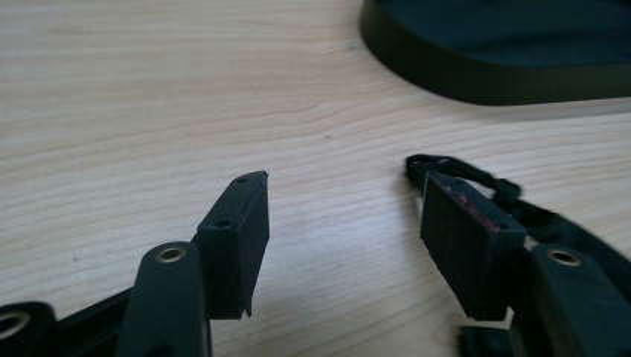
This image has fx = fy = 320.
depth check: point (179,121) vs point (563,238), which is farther point (179,121)
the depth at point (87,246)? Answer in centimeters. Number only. 12.8
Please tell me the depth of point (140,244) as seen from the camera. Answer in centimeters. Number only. 13.0
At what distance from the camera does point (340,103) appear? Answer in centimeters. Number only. 19.0
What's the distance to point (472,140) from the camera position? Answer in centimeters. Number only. 18.3
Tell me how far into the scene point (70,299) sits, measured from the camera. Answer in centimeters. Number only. 11.6
